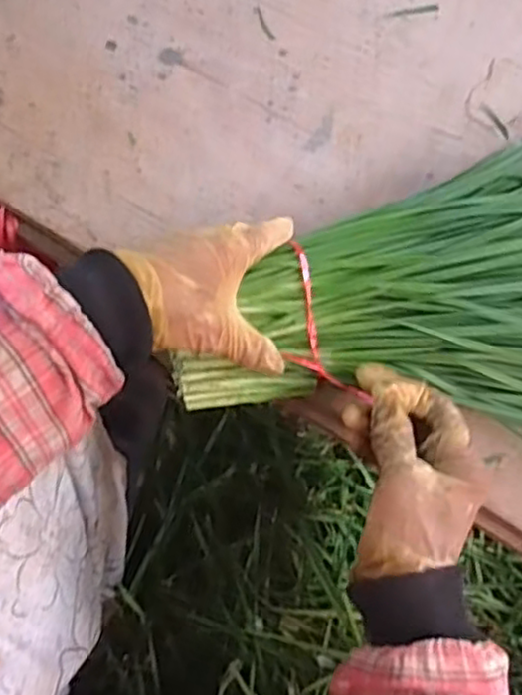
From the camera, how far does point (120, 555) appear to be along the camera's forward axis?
76.3 cm

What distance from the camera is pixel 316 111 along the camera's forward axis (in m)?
0.601

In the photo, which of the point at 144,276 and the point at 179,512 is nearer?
the point at 144,276

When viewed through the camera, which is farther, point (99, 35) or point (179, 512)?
point (179, 512)

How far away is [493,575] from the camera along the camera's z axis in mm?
722

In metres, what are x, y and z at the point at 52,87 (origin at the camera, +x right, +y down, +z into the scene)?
(-0.185, -0.229, 0.601)

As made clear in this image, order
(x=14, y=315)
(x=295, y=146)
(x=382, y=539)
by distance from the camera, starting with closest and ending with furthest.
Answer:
1. (x=14, y=315)
2. (x=382, y=539)
3. (x=295, y=146)

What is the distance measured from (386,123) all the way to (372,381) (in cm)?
29.2

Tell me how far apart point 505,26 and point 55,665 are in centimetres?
65.8

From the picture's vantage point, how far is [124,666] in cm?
71.0

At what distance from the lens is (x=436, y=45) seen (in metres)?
0.638

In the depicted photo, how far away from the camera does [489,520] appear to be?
1.569 feet

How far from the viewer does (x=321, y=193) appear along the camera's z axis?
1.859ft

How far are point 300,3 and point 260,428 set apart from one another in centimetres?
47.3

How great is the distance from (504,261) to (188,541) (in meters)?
0.478

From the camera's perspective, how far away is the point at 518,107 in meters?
0.609

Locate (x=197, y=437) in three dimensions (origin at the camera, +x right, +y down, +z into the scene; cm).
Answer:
(-8.0, 11.2, 85.4)

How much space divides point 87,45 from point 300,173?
23.7cm

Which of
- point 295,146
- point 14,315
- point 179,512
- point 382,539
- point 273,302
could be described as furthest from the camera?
point 179,512

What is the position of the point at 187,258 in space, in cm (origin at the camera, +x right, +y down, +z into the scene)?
(-4.2, -5.1, 39.0)

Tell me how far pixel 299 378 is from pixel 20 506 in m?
0.193

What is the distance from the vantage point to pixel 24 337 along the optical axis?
0.325 metres

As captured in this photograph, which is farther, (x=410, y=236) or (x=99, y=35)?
(x=99, y=35)
